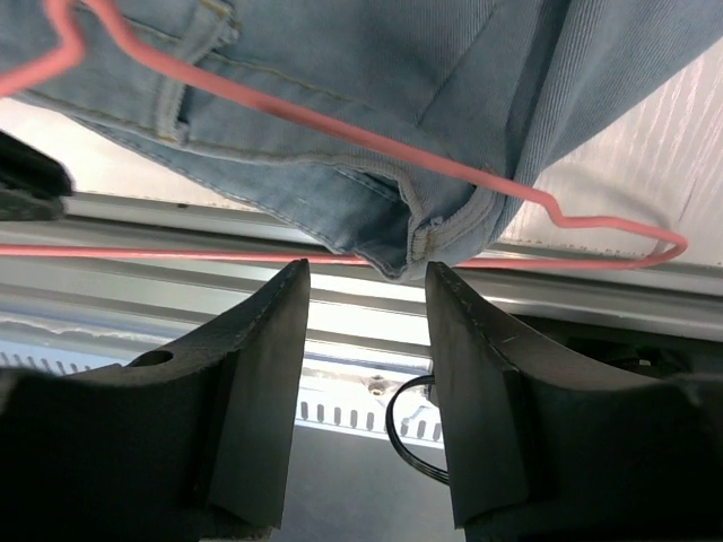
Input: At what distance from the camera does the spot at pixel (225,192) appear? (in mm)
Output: 216 millimetres.
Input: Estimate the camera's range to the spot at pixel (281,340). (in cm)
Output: 11.0 centimetres.
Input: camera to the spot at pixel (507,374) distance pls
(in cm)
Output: 7.4 centimetres.
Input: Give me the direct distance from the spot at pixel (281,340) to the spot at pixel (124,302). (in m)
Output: 0.204 metres.
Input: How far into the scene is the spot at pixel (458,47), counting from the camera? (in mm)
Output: 187 millimetres.
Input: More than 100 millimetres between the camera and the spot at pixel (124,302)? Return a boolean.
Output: True
